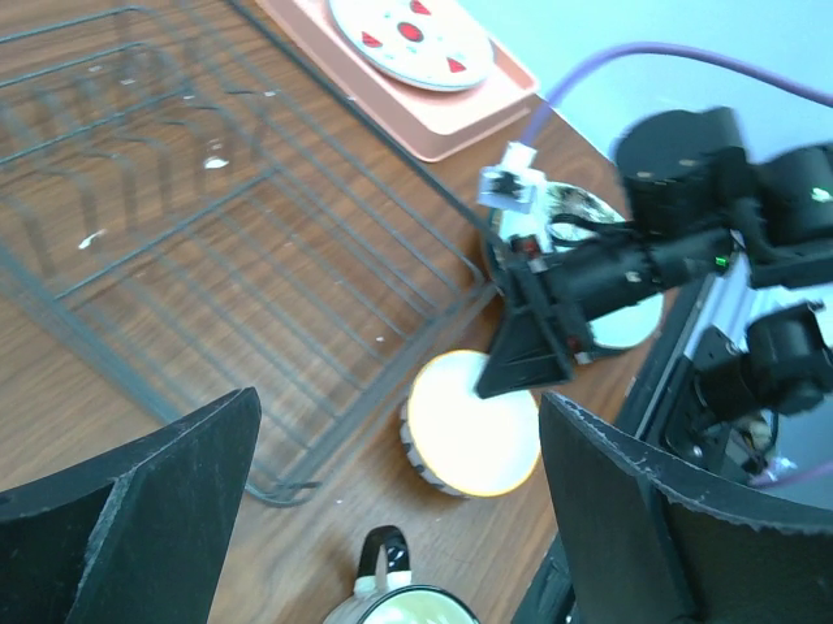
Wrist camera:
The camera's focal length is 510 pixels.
Moving straight along its axis, the tool tip reaches the level of the dark handle after 2.0 cm.
The gap from the gripper tips to the mug located at <385, 598> is around 17.6 cm.
